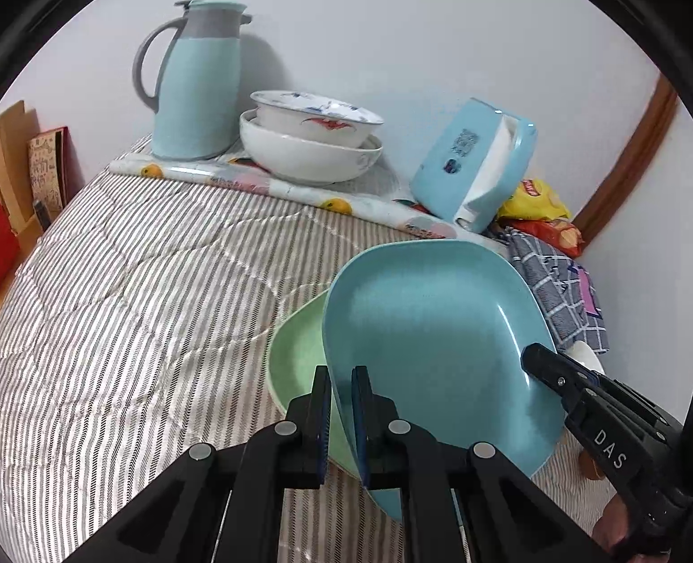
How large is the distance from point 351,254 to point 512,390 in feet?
0.68

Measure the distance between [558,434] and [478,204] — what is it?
0.974ft

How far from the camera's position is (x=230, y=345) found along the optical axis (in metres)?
0.19

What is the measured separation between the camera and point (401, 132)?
17.05 inches

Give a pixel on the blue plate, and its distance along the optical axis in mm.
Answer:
[434, 342], 148 mm

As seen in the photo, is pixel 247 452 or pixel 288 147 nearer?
pixel 247 452

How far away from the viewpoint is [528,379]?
14.1 centimetres

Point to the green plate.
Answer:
(295, 365)

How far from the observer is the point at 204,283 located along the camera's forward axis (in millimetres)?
217

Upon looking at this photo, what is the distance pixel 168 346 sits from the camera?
0.17 metres

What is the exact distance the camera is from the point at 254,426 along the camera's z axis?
0.525 feet

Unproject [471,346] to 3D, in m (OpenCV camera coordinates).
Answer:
(0.076, 0.038, 0.152)

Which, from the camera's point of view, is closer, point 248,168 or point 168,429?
point 168,429

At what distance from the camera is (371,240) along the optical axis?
0.32 meters

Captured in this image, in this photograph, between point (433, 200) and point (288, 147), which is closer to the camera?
point (288, 147)

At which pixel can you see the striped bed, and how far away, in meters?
(142, 316), 0.179 meters

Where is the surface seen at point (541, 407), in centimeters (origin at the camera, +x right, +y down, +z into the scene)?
(12.3, 7.5, 12.7)

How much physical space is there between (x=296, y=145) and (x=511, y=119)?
10.57 inches

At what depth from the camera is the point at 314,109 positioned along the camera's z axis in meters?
0.38

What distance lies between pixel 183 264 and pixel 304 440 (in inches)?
8.35
